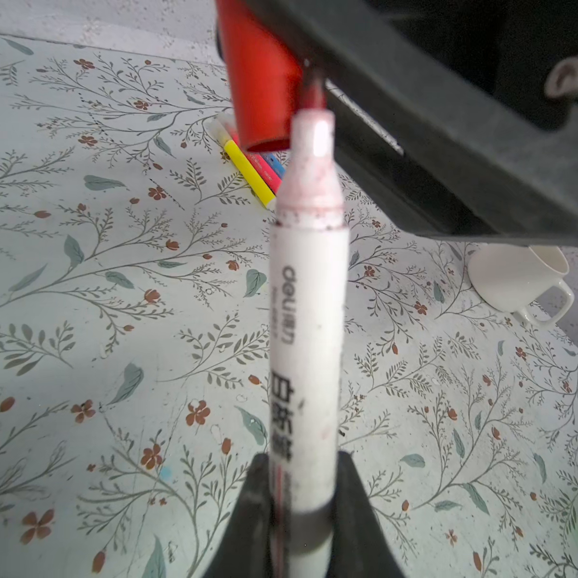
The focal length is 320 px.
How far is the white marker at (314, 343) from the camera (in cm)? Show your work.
Physical size ≈ 1.4 cm
Endpoints: (270, 341), (342, 345)
Apparent size = √((342 − 270)² + (345 − 341)²) = 72 px
Depth = focal length × physical size ÷ apparent size = 320 × 1.4 ÷ 72 = 6.2 cm
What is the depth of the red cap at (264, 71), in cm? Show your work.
Physical size ≈ 1.4 cm
Endpoints: (229, 78), (299, 65)
Apparent size = √((299 − 229)² + (78 − 65)²) = 71 px
Depth = focal length × physical size ÷ apparent size = 320 × 1.4 ÷ 71 = 6.3 cm
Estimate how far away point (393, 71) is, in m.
0.057
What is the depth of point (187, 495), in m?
0.201
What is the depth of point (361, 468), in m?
0.257
